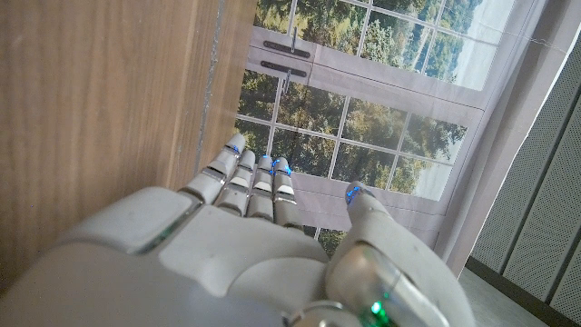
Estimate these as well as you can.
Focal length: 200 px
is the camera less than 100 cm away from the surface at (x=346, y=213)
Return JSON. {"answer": true}
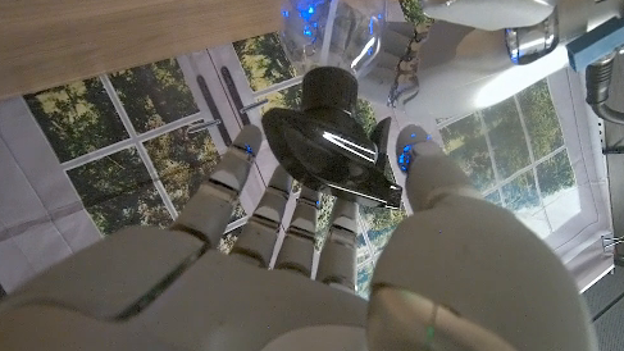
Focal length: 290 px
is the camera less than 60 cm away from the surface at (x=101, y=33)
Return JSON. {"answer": true}
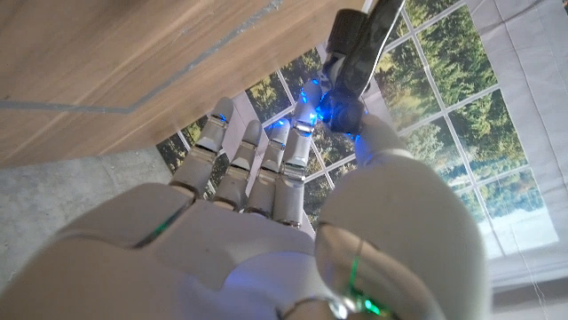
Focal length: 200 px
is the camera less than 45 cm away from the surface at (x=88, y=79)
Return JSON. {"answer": true}
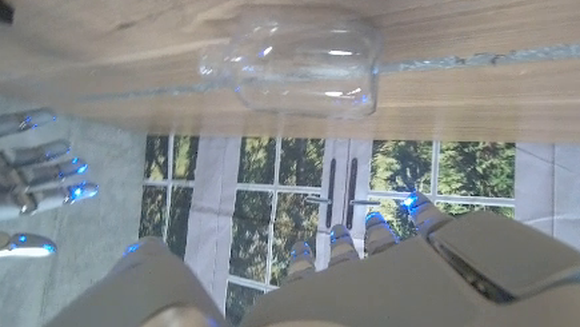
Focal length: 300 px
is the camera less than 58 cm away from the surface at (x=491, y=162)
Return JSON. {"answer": true}
